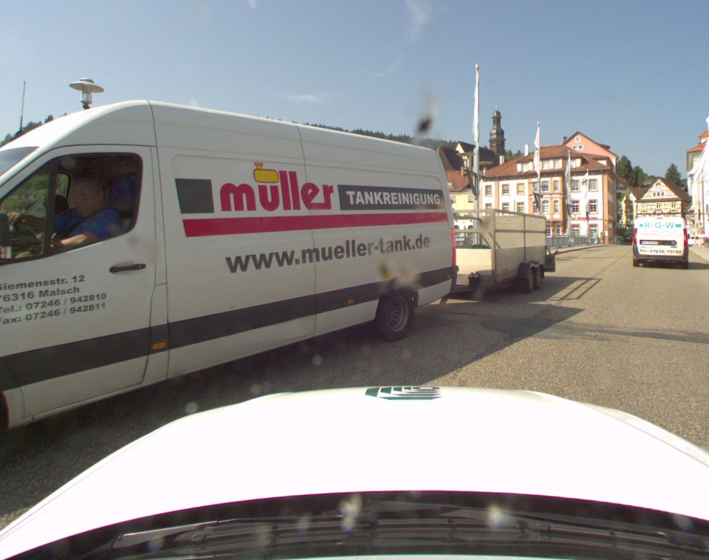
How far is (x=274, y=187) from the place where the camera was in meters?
4.49

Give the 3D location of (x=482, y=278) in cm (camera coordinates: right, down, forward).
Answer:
(245, -4, 855)

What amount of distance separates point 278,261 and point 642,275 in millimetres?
12107

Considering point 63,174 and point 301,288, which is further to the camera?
point 301,288

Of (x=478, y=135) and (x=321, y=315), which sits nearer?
(x=321, y=315)

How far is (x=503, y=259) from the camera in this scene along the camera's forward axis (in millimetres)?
8746

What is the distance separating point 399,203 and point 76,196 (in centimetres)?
360

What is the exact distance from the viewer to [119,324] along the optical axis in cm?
357

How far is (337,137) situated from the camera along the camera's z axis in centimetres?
522

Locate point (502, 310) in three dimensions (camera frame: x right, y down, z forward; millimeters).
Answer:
(2534, 514, 7691)

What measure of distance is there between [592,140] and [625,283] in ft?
228

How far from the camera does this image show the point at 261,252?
4.40 metres

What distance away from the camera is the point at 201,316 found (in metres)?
4.01

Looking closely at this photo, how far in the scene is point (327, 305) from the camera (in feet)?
16.6

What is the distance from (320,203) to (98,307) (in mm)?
2311

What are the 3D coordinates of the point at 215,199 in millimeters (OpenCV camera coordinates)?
(-1195, -701, 4016)

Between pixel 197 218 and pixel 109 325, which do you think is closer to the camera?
pixel 109 325

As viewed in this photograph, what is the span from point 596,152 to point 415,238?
7542cm

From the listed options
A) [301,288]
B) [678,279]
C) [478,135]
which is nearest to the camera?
[301,288]

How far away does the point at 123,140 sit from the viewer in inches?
140

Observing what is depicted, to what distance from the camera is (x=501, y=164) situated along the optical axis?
73.2m

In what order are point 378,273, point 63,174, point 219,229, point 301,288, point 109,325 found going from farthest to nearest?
point 378,273 → point 301,288 → point 219,229 → point 109,325 → point 63,174

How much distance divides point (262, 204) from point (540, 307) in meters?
5.62
